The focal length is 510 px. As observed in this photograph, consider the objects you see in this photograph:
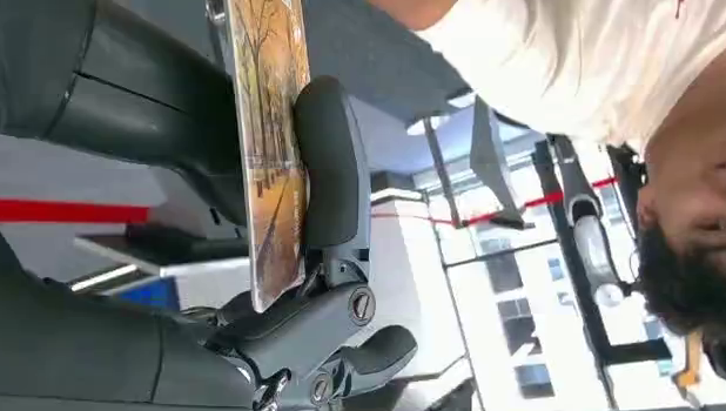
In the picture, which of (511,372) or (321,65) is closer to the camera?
(321,65)

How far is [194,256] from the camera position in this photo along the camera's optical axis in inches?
37.55

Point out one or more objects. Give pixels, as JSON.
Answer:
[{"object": "card", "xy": [266, 101]}]

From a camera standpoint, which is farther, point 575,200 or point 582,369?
point 582,369

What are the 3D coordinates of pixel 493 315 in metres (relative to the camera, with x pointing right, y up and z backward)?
(1.238, -1.055, -5.010)

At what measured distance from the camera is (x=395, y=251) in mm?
4931

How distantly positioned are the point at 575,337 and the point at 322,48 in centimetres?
368.2

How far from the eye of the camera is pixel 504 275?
16.567ft

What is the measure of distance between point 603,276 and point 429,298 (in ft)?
10.94

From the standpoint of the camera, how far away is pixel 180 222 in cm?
104.6

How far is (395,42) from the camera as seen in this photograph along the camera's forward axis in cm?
251.7

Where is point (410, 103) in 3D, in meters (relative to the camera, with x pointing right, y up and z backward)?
(0.303, 0.670, -3.409)

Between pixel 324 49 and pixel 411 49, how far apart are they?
0.51 metres

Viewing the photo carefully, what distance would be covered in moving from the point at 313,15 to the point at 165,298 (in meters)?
4.12

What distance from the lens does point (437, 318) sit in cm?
489.1

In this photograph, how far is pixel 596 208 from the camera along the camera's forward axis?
1.64 m

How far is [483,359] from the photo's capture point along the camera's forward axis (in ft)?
16.26
